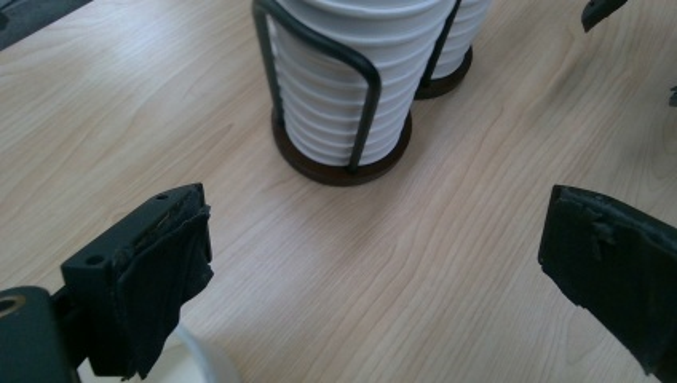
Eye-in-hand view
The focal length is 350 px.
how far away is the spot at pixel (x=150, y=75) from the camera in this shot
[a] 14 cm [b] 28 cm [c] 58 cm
[b] 28 cm
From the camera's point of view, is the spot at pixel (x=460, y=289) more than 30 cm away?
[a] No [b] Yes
[a] No
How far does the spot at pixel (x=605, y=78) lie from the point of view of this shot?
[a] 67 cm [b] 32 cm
[b] 32 cm
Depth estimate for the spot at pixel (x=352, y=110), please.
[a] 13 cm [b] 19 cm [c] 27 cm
[b] 19 cm
